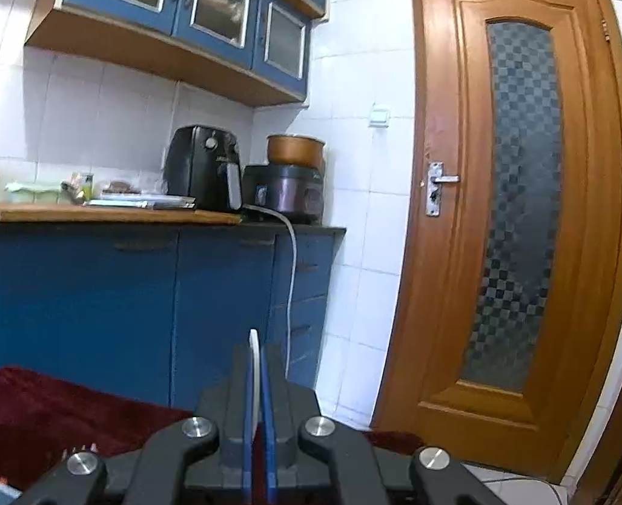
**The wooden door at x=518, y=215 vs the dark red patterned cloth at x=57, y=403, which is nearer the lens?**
the dark red patterned cloth

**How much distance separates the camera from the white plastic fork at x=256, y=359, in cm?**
10.9 centimetres

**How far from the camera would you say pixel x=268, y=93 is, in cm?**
143.5 centimetres

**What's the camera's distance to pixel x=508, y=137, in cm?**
108.3 centimetres

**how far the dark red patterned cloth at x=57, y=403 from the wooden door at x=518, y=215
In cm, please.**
127.5 centimetres

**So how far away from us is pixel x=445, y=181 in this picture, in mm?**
1176 millimetres

